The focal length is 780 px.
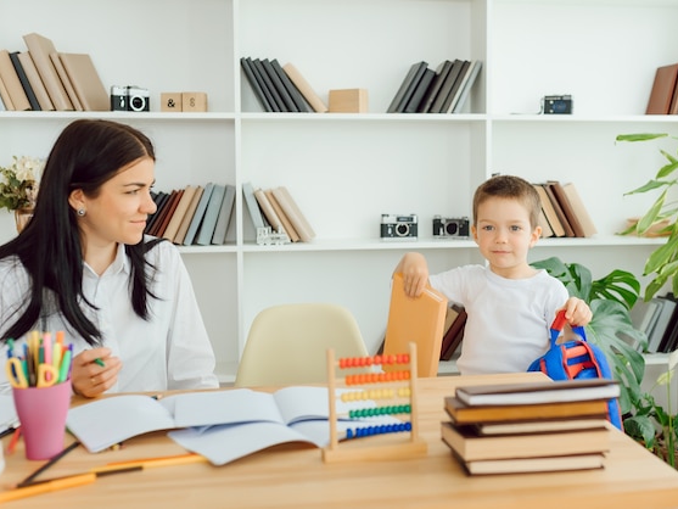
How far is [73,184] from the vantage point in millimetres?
1930

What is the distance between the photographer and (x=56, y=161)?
192 cm

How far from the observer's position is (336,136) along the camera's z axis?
352cm

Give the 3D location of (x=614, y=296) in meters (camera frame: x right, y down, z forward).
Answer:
(1.17, 0.18, 3.32)

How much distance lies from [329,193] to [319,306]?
130cm

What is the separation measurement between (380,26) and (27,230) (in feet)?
6.77

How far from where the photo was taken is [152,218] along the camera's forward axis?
3212 millimetres

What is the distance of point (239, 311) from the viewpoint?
3.17 metres

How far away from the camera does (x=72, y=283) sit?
6.22 ft

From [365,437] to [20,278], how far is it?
1034mm

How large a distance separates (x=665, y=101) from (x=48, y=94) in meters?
2.70

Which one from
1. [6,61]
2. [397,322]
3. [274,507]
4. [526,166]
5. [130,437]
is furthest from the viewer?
[526,166]

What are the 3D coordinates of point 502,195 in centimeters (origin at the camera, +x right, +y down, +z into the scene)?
(48, -17, 230)

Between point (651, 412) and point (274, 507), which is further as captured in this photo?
point (651, 412)

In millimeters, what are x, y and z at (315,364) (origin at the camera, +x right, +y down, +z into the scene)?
(-68, 326, 2294)

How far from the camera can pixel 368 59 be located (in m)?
3.51

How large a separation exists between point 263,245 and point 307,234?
0.21 m

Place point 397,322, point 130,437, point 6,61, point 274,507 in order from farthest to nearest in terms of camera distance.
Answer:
point 6,61 > point 397,322 > point 130,437 > point 274,507

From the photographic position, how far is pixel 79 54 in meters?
3.28

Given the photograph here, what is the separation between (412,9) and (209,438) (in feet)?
8.80

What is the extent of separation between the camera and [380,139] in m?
3.54

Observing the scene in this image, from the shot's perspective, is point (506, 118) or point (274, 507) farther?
point (506, 118)

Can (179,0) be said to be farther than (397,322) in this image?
Yes
